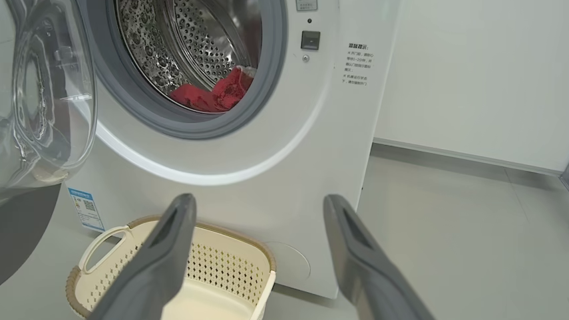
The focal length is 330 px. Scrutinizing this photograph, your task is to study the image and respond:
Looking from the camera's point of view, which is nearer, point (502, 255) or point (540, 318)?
point (540, 318)

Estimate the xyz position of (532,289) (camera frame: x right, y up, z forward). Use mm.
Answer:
(516, -269, 695)

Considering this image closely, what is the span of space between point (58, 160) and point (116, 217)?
389 millimetres

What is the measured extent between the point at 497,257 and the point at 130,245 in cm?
80.2

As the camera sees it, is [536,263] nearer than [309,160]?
No

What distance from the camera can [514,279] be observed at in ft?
2.356

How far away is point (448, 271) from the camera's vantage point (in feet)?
2.384

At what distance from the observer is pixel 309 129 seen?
0.446m

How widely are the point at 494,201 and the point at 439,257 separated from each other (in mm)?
340

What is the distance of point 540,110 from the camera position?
95.2 cm

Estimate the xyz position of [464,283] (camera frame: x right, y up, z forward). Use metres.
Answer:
(0.378, -0.260, 0.698)

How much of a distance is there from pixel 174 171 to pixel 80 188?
242 mm

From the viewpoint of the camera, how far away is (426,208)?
93.0 cm

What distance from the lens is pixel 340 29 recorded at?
389 mm

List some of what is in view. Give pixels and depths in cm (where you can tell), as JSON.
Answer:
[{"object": "clothes", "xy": [213, 94]}, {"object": "basket", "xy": [259, 253], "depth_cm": 53.4}]

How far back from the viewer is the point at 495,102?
971 millimetres

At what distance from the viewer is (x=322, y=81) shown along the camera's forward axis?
0.431m

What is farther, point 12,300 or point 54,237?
point 54,237
